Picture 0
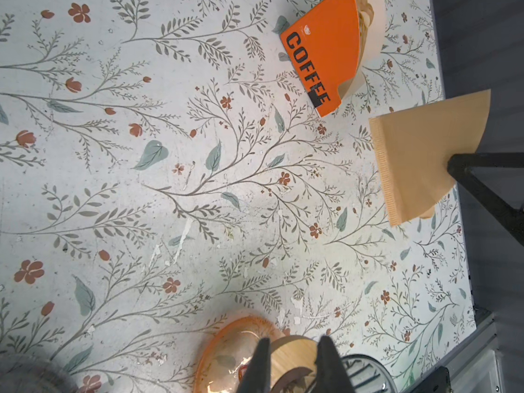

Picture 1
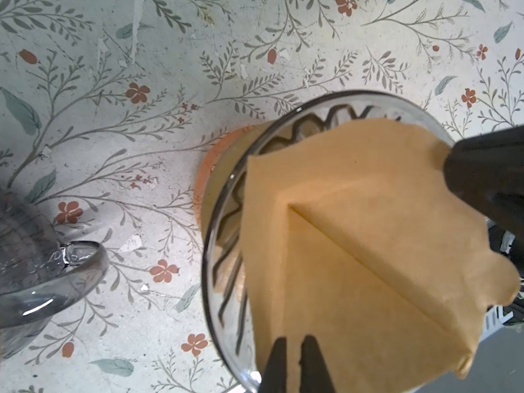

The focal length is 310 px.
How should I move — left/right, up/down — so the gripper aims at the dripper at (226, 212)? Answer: The lateral and vertical move bringing the gripper in line with the dripper at (226, 212) is 1.9 centimetres to the left and 3.6 centimetres up.
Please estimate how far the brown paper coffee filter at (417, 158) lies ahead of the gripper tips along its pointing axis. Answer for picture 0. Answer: Measured along the approach axis, the fingertips are short of the brown paper coffee filter at (417, 158) by 19.9 centimetres.
